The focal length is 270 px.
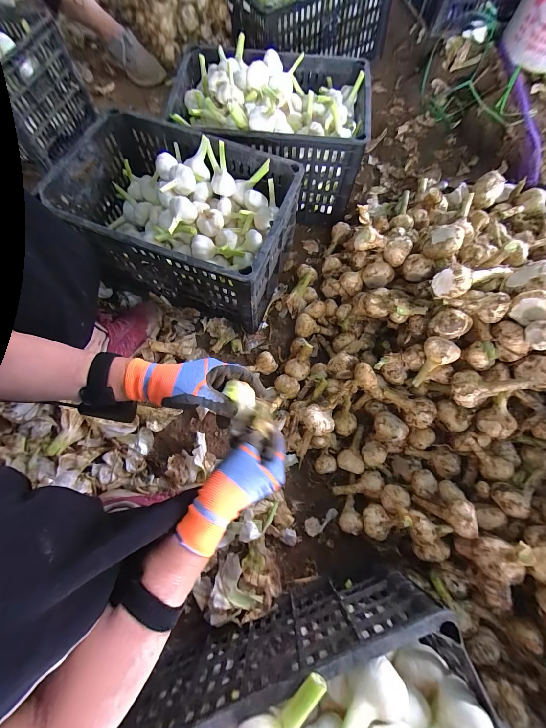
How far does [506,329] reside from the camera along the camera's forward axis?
0.457 metres

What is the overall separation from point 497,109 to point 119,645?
1268mm

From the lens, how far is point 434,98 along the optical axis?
861mm

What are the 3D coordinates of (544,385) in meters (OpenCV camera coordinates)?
(0.431, 0.034, 0.434)

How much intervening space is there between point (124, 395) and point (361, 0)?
47.59 inches

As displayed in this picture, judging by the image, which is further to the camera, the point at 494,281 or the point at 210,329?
the point at 210,329

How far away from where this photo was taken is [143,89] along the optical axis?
0.953 metres

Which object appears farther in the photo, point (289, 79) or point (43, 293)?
point (289, 79)

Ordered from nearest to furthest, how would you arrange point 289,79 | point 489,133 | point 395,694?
point 395,694 < point 289,79 < point 489,133

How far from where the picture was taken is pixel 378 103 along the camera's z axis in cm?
90.4

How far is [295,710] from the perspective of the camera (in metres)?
0.264

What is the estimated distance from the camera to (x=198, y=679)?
36.1 cm

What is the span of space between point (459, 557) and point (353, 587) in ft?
0.623

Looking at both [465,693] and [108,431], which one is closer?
[465,693]

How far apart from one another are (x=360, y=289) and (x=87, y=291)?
1.826 feet

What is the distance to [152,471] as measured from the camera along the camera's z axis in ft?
1.831

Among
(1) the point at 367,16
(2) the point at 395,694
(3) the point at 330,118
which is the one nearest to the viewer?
(2) the point at 395,694

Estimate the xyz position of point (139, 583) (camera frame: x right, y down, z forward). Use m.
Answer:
(-0.129, 0.212, 0.263)

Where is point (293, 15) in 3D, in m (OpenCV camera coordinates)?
(0.055, -0.942, 0.738)

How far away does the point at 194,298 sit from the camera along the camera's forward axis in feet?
2.034

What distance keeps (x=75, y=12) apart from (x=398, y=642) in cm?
160.3

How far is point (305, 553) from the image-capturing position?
511mm

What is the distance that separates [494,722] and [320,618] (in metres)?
0.197
